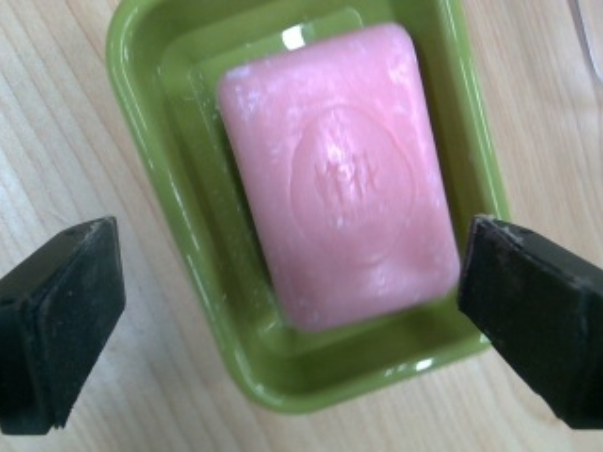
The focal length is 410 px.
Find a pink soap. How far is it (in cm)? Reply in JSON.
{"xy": [323, 108], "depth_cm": 10.1}
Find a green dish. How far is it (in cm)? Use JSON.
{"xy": [179, 42], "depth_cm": 11.8}
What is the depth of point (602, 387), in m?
0.064
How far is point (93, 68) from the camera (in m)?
0.136
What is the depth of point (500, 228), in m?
0.084
